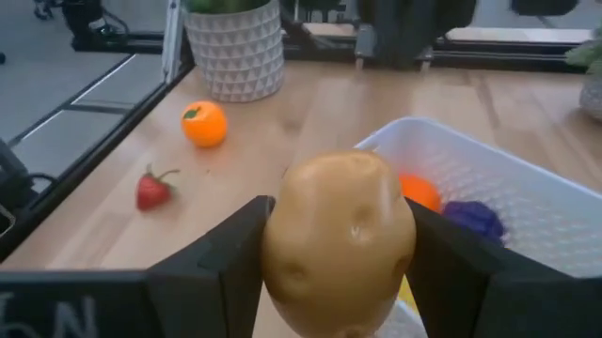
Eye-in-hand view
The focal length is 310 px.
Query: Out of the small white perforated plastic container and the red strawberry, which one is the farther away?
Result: The red strawberry
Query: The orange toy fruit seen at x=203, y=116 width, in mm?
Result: 52 millimeters
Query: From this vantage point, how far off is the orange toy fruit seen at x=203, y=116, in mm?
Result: 357 millimeters
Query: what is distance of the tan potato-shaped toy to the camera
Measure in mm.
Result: 75 millimeters
